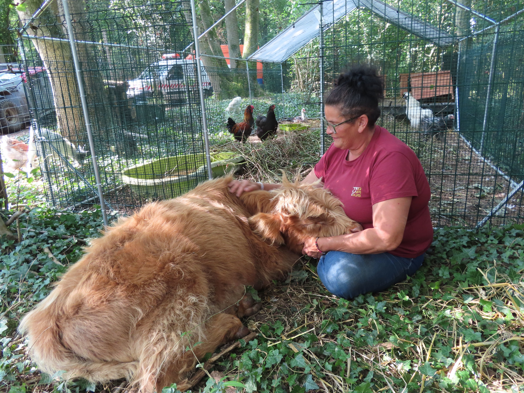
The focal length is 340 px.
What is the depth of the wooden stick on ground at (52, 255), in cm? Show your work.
Edges: (45, 247), (62, 266)
Physical span: about 26.6 cm
Apparent span = sqrt((62 - 45)^2 + (266 - 247)^2) = 25 px
Distance = focal length * physical span / apparent span = 340 * 26.6 / 25 = 361.8 cm
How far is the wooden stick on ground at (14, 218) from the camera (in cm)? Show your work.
Edges: (5, 225), (24, 209)
Physical span: about 27.2 cm
Apparent span = sqrt((24 - 5)^2 + (225 - 209)^2) = 25 px
Distance = focal length * physical span / apparent span = 340 * 27.2 / 25 = 369.9 cm
